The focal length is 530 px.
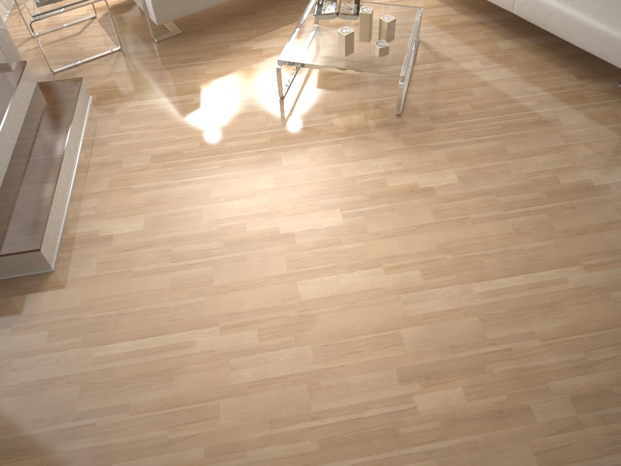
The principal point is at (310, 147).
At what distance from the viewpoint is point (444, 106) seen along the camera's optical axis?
9.71 feet

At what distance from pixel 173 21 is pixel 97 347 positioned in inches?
93.9

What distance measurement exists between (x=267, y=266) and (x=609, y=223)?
152 centimetres

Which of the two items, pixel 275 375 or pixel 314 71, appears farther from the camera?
pixel 314 71

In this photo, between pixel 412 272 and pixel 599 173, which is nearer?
pixel 412 272

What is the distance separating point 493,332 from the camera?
6.58 feet

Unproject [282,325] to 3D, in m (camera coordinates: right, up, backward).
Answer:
(-0.11, -0.69, -2.06)

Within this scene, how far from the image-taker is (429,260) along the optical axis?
2.24 m

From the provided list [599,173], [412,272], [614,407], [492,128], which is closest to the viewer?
[614,407]

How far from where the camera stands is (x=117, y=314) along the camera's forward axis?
6.95 ft

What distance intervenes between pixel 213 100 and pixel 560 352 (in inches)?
83.7

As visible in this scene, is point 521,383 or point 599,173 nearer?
point 521,383

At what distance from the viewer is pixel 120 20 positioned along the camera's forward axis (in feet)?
12.4

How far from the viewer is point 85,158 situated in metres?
2.77

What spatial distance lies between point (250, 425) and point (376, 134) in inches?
60.6

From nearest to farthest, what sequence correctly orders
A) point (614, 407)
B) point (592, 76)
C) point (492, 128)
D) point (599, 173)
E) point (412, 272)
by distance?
point (614, 407), point (412, 272), point (599, 173), point (492, 128), point (592, 76)

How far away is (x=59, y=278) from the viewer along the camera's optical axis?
2250 millimetres

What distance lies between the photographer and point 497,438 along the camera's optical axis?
5.72 ft

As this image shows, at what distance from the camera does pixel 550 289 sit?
6.98 ft

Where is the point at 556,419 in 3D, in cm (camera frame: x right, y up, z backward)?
(82, -91, -178)

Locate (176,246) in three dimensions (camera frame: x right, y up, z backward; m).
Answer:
(-0.59, -0.44, -2.34)

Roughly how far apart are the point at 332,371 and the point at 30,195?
154 centimetres

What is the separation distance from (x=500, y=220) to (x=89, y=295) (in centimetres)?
179
